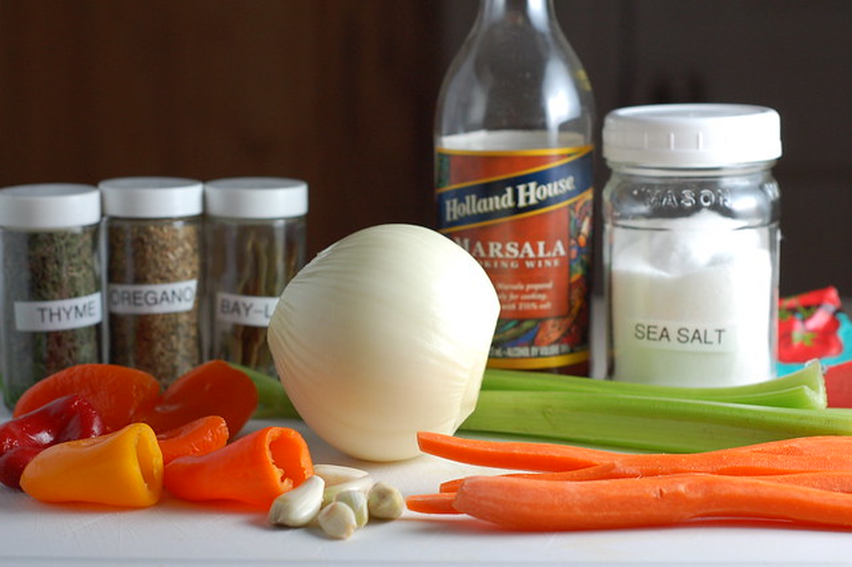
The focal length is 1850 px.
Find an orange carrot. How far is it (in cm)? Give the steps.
Location: (510, 453)
Edge pixels: (420, 445), (617, 455)
Size in pixels = √((617 − 420)² + (455 − 445)²) = 197 px
Physical size ≈ 7.3 cm
Distance = focal length × physical size ÷ size in pixels = 1850 × 7.3 ÷ 197 = 68.6 cm
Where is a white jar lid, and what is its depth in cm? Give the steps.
Location: (691, 135)
Edge pixels: (603, 136), (780, 133)
Size in pixels = √((780 − 603)² + (136 − 133)²) = 177 px
Physical size ≈ 7.3 cm
Distance = focal length × physical size ÷ size in pixels = 1850 × 7.3 ÷ 177 = 76.3 cm
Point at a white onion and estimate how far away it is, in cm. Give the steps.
Location: (385, 340)
Edge pixels: (326, 441), (443, 236)
Size in pixels = √((443 − 326)² + (441 − 236)²) = 236 px
Physical size ≈ 9.0 cm
Distance = focal length × physical size ÷ size in pixels = 1850 × 9.0 ÷ 236 = 70.6 cm
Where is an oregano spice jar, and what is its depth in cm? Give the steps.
Location: (153, 273)
Edge pixels: (151, 177), (159, 379)
Size in pixels = √((159 − 151)² + (379 − 177)²) = 202 px
Physical size ≈ 9.0 cm
Distance = focal length × physical size ÷ size in pixels = 1850 × 9.0 ÷ 202 = 82.4 cm
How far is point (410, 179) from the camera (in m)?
1.009
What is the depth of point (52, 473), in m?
0.668
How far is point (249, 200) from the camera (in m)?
0.827
